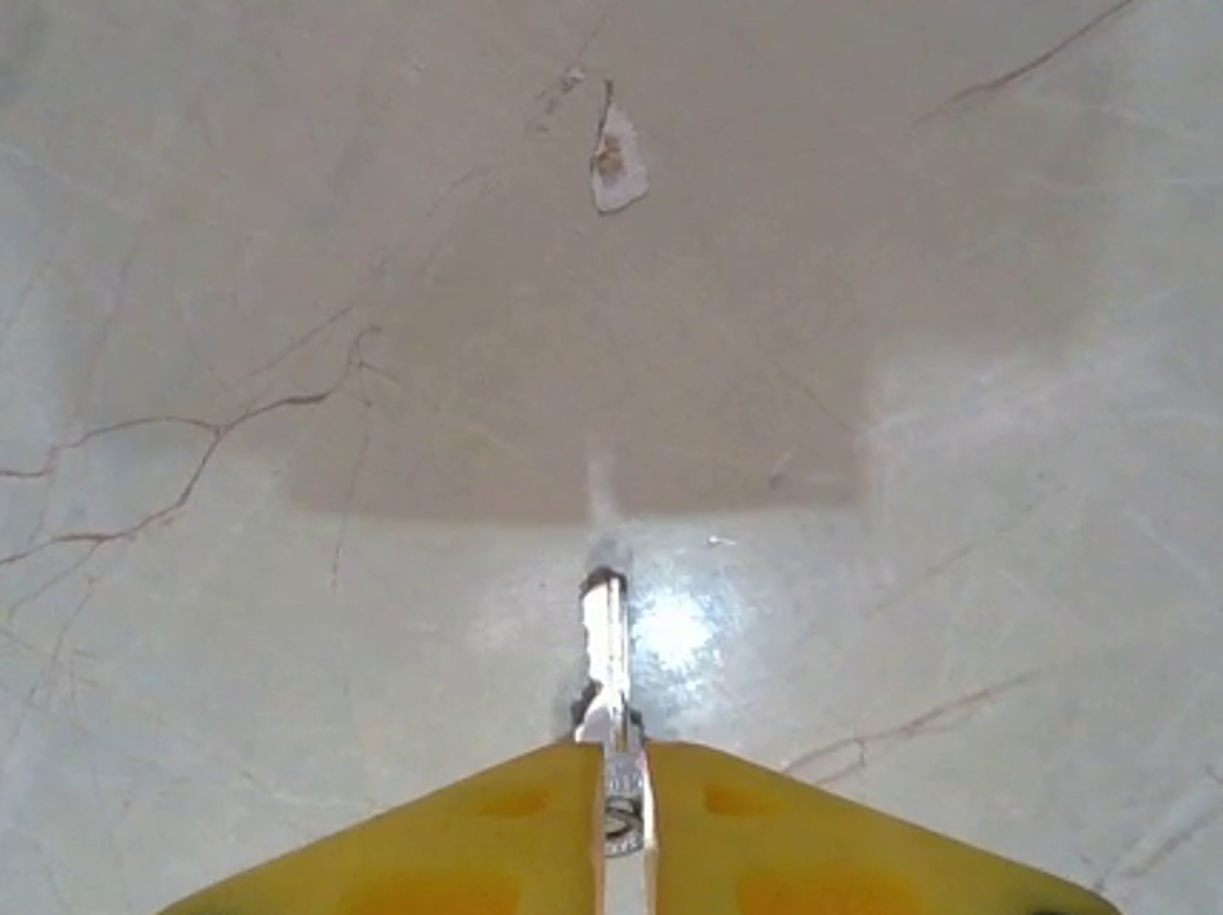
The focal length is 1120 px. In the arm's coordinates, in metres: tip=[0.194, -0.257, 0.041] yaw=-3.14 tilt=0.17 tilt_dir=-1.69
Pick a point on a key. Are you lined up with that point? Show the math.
Key: pixel (608, 637)
Where the gripper would land: (617, 632)
Offset right in the image ≈ -0.001 m
Offset up in the image ≈ 0.000 m
Image right, in the arm's axes = (cos(yaw), sin(yaw)) = (cos(-3.14), sin(-3.14)) = (-1.000, -0.002)
Image up, in the arm's axes = (-sin(yaw), cos(yaw)) = (0.002, -1.000)
Move = offset right × image right + offset up × image up = -0.001 × (-1.000, -0.002) + 0.000 × (0.002, -1.000) = (0.001, 0.000) m
Goal = tip + move = (0.194, -0.257) + (0.001, 0.000) = (0.195, -0.257) m
Distance to move = √(0.001² + 0.000²) = 0.001 m
Lined up (within 0.02 m)? 0.001 < 0.02, so yes
